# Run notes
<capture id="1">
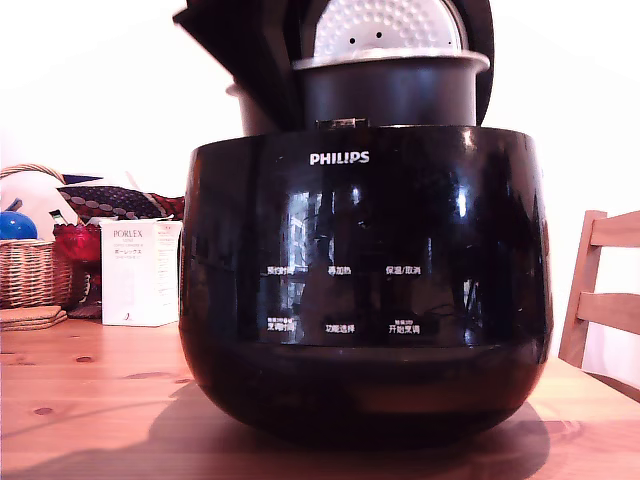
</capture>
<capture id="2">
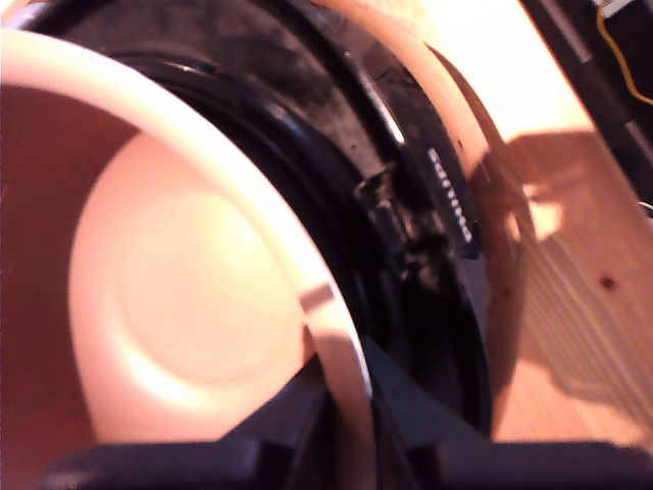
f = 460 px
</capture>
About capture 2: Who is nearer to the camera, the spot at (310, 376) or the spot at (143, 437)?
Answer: The spot at (310, 376)
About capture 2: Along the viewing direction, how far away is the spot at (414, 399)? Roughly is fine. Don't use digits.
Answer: Ninety-two millimetres
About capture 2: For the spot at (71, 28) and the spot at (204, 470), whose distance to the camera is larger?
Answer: The spot at (71, 28)
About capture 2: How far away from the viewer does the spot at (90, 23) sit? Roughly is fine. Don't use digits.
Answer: One hundred forty-nine millimetres
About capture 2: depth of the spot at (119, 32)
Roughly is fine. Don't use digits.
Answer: One hundred forty-five millimetres
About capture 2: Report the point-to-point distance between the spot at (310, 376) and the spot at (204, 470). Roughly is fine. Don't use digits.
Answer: Fifty-one millimetres
